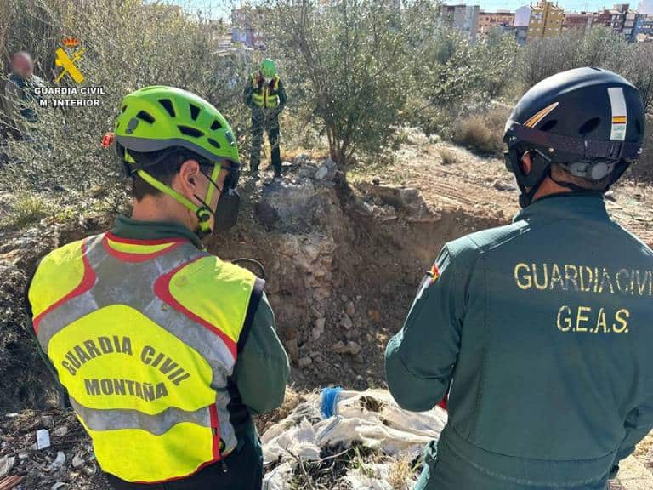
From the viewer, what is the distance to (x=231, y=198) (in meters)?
1.57

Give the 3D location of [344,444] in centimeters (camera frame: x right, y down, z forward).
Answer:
(12, 129, 302)

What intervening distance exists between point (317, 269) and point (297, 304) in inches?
22.6

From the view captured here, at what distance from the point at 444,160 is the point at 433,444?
10808mm

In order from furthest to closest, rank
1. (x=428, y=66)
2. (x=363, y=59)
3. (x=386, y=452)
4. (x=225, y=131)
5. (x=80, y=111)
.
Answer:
(x=428, y=66) → (x=363, y=59) → (x=80, y=111) → (x=386, y=452) → (x=225, y=131)

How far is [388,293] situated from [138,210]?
631 centimetres

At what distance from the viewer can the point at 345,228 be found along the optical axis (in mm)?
7301

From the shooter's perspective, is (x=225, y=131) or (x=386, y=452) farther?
(x=386, y=452)

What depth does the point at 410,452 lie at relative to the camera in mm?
2965

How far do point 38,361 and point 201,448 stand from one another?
3.39m

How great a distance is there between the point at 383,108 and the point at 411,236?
2.27 m

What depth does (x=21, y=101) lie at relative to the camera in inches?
213

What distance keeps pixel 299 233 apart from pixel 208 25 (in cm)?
366

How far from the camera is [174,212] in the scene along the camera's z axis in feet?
4.59

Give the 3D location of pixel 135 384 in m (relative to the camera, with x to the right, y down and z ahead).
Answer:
(-0.54, 0.39, 1.31)

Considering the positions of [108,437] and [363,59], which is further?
[363,59]

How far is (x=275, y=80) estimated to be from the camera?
6.77 meters

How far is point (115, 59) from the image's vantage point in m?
5.65

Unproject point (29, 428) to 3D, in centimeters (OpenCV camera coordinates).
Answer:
(-206, 127, 323)

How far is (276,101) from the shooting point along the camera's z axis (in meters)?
6.70

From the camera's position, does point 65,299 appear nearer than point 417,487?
Yes

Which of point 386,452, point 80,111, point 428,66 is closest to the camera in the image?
point 386,452

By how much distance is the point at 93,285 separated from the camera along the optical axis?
1.29m
